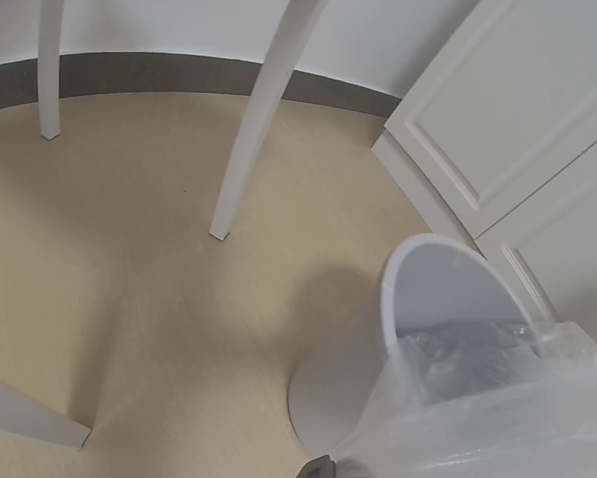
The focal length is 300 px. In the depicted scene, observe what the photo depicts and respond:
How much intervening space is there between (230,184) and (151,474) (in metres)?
0.351

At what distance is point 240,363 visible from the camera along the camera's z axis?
0.361 meters

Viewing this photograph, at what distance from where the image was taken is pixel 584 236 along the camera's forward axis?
0.450 metres

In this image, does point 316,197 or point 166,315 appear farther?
point 316,197

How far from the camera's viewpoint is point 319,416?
27.7 centimetres

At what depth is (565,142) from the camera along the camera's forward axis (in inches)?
18.32

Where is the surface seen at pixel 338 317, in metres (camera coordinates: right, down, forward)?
(0.063, 0.124, 0.468)

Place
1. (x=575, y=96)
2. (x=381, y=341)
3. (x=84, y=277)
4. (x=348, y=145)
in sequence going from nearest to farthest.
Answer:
(x=381, y=341) < (x=84, y=277) < (x=575, y=96) < (x=348, y=145)

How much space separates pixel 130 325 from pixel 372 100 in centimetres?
100.3

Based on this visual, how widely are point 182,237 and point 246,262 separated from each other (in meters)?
0.104

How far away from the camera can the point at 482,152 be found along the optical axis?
615 mm

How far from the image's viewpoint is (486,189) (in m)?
0.616

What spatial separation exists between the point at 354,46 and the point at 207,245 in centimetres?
71.1

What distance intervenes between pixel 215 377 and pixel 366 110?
1.005 metres

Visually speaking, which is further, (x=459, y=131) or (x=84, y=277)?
(x=459, y=131)

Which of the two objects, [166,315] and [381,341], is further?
[166,315]

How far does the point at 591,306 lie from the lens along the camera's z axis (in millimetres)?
437

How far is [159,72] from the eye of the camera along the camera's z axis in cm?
62.0

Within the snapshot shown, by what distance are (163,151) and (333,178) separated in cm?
36.6

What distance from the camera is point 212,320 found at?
0.384m

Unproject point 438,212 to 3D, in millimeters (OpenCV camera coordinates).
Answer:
(354, -77, 736)

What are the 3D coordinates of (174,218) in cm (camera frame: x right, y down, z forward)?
(-19.1, -3.6, 46.4)

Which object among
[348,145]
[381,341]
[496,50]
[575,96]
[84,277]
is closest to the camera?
[381,341]
